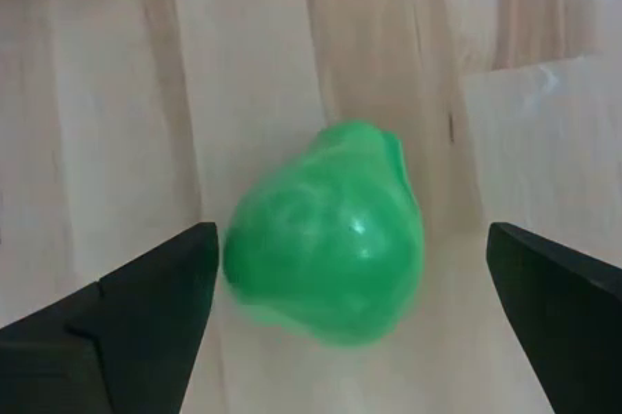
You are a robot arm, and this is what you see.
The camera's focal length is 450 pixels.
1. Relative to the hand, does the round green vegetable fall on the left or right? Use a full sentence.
The side of the gripper that the round green vegetable is on is the left.
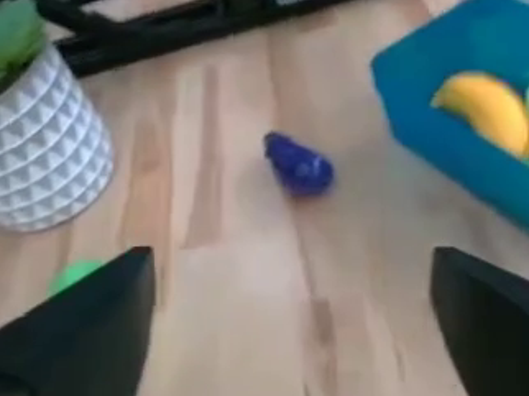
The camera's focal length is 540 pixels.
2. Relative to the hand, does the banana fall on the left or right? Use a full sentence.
The side of the gripper that the banana is on is the right.
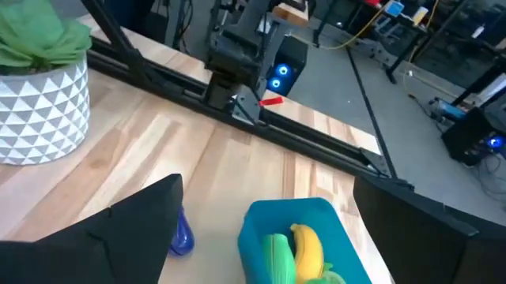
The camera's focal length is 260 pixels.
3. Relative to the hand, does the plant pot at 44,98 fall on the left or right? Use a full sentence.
The side of the gripper that the plant pot at 44,98 is on is the left.
